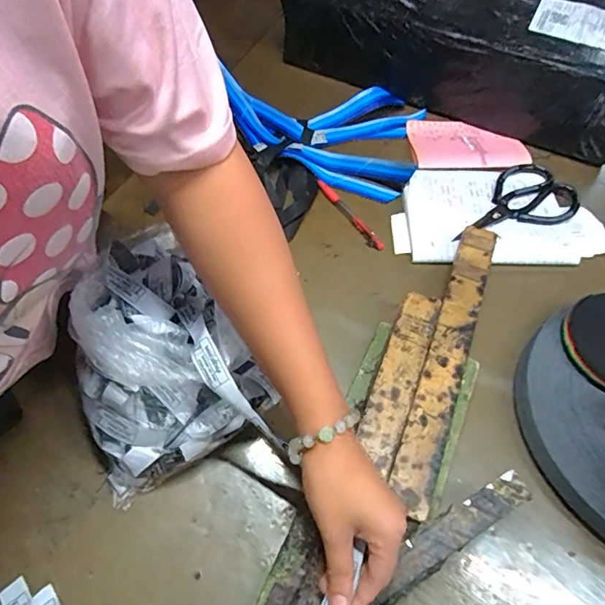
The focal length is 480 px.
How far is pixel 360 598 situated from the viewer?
0.34 m

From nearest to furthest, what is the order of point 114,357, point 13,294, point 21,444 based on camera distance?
1. point 13,294
2. point 114,357
3. point 21,444

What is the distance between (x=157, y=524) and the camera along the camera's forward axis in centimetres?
42.6

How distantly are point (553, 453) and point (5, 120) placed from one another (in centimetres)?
47.1

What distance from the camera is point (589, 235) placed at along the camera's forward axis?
58.5 cm

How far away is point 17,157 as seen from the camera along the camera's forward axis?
0.723ft

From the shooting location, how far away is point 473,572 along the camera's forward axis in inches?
16.13

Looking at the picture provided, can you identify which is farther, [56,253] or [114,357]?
[114,357]

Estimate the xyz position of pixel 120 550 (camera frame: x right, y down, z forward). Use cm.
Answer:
(-15.5, 21.1, 41.6)

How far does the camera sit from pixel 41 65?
0.712 ft

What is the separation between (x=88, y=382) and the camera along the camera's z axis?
40.9cm

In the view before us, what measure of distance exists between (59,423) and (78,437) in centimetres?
2.5

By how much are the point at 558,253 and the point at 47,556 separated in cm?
61.3

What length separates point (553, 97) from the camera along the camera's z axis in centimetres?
62.2

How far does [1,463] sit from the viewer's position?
0.45 m

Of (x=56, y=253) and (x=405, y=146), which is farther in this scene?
(x=405, y=146)

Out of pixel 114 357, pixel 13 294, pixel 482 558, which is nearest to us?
pixel 13 294

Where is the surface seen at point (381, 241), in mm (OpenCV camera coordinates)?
(99, -76, 588)

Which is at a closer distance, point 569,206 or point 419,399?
point 419,399

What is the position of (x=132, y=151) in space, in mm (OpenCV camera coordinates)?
(-103, -92, 290)

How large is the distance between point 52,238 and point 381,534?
0.924ft

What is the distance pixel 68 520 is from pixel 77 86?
366 mm

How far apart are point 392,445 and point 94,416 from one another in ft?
0.85
